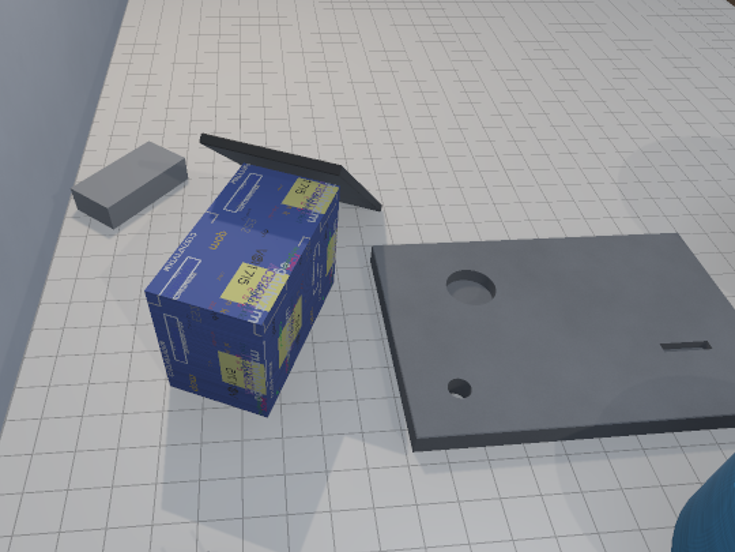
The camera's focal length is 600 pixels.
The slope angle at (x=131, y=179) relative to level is 0 deg.
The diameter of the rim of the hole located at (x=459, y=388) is 11 mm.
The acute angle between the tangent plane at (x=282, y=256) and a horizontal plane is 0 deg.
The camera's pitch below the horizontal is 44 deg.
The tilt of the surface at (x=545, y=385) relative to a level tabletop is 0 deg.
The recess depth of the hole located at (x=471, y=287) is 8 mm.
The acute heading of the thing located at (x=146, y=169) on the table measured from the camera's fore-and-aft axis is 27 deg.
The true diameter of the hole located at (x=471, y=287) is 27 mm.
